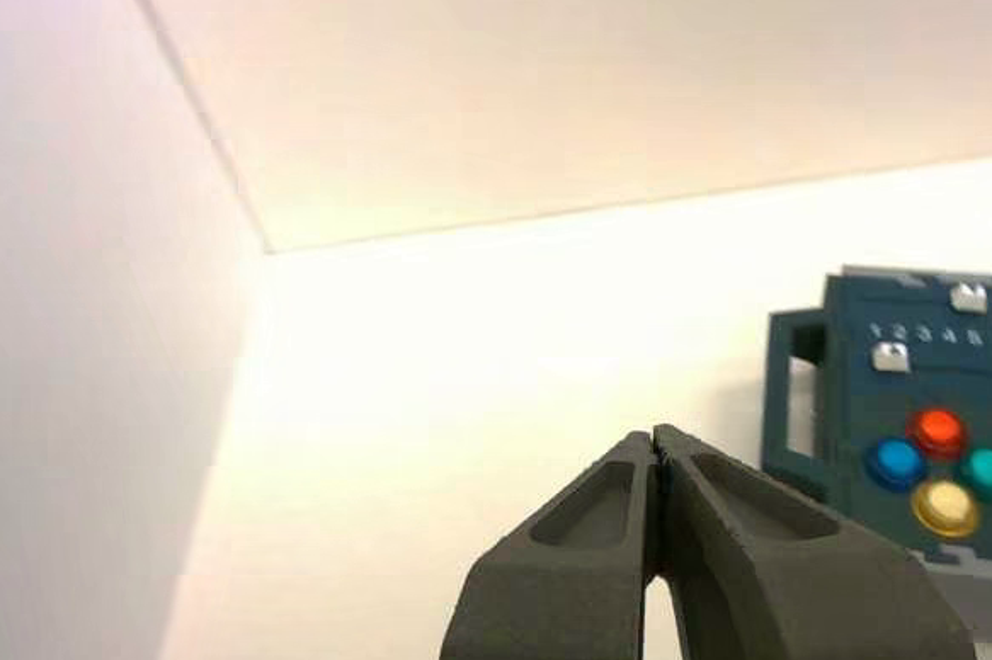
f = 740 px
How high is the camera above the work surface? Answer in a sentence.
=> It's 44.2cm up.
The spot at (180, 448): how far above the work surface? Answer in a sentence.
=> It's 2.9cm up.
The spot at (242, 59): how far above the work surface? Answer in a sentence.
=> Its height is 18.0cm.
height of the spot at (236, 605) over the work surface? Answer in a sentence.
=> Its height is 0.0cm.
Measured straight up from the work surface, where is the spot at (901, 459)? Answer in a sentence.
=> Its height is 9.0cm.
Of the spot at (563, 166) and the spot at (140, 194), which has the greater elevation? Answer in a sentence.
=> The spot at (140, 194) is higher.
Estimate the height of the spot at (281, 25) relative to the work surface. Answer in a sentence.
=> It's 20.1cm up.
